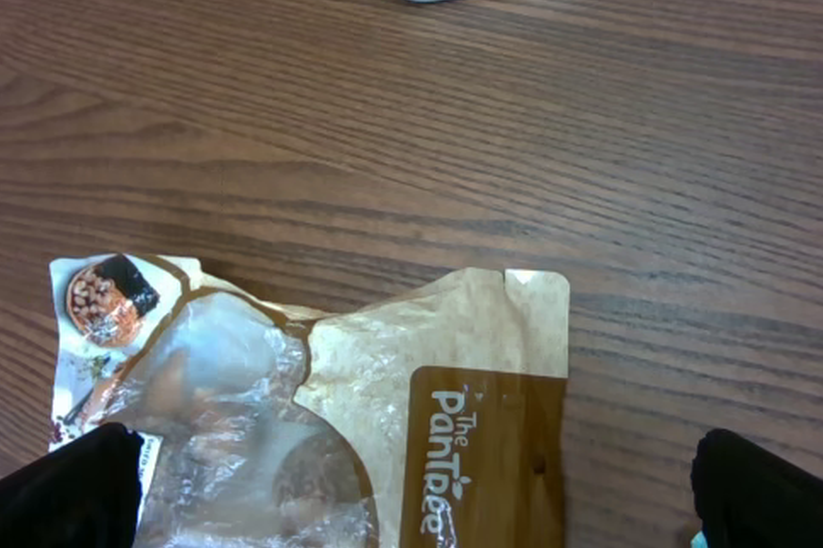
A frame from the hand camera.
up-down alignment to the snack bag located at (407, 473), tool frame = down 3 in
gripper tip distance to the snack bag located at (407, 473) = 4 in
